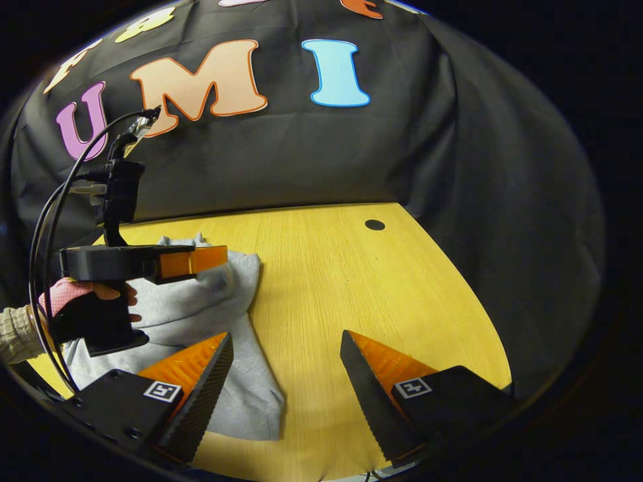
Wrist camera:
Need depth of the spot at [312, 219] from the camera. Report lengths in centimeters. 59.5 centimeters
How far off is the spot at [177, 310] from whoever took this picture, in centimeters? 27.7 centimeters
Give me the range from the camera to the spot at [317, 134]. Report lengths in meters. 0.566 meters
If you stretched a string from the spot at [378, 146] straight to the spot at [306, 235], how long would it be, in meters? 0.426 meters
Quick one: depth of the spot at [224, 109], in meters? 0.447 meters
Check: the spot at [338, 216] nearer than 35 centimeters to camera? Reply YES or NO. NO
